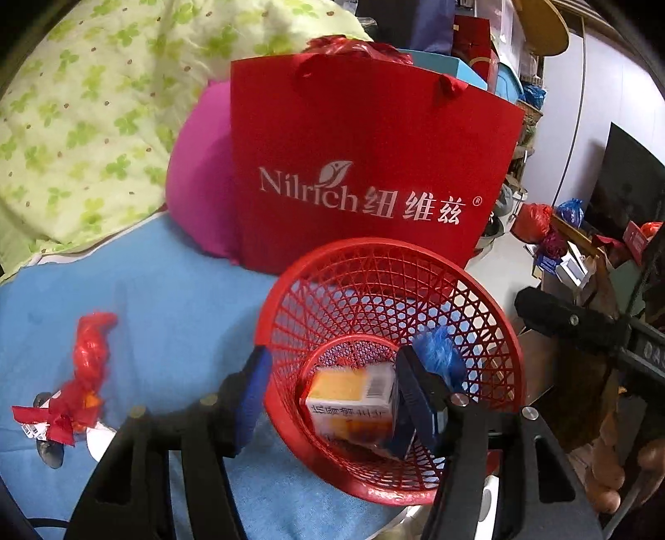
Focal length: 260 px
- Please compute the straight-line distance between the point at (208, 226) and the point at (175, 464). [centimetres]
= 37.3
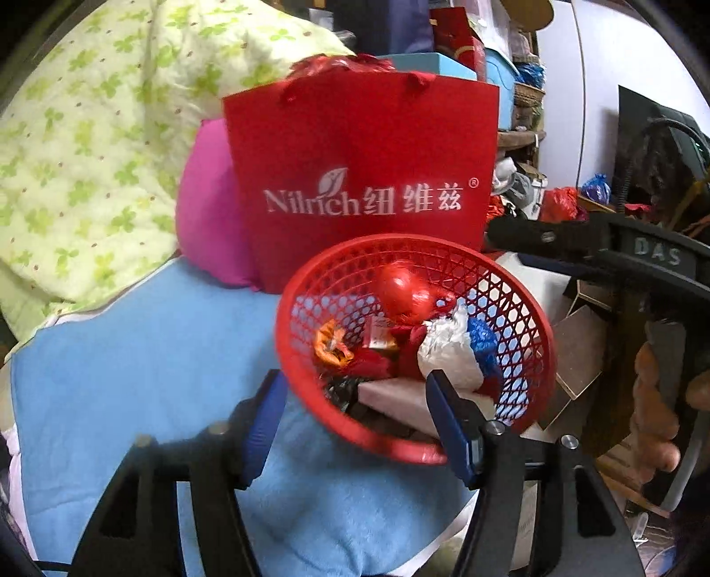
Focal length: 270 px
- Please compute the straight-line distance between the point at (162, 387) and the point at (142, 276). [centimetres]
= 49.9
